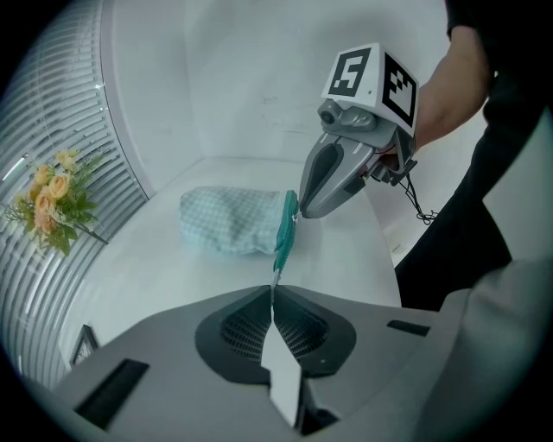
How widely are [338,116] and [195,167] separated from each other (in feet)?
1.727

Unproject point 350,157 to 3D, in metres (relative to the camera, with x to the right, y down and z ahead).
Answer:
(0.076, -0.065, 0.115)

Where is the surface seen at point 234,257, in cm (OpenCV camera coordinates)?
(-6.5, 5.7, 19.5)

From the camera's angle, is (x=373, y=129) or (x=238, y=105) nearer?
(x=373, y=129)

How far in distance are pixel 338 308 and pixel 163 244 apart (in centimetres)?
29.4

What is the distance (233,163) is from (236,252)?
378 mm

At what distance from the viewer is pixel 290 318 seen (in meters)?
0.078

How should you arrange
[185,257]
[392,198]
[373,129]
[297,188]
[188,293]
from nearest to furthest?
[373,129], [188,293], [185,257], [297,188], [392,198]

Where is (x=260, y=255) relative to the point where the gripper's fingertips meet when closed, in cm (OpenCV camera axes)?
(-3.2, 0.1, 8.7)

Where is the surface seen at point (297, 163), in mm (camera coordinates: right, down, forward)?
(76, -203, 432)

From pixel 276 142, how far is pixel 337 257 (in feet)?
1.347

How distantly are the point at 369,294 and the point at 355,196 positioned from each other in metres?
0.236

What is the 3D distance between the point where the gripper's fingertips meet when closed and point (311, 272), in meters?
0.081

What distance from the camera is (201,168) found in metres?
0.434

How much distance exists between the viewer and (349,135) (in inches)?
4.56

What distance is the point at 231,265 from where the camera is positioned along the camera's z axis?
0.610 feet

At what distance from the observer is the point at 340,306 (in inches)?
2.46

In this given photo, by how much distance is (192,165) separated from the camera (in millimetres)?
465

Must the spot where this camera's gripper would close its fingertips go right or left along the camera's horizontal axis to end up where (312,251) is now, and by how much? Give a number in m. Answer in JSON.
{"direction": "right", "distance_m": 0.049}

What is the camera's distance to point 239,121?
1.271ft

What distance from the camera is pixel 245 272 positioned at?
0.588 feet

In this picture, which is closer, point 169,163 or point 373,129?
point 373,129

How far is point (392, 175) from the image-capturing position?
0.137 meters

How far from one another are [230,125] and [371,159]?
0.495 m

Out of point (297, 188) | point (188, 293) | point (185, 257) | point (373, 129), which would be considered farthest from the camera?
point (297, 188)

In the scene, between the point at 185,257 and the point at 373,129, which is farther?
the point at 185,257

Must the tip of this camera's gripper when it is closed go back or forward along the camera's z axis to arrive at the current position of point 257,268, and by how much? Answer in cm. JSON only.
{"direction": "forward", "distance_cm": 7.3}
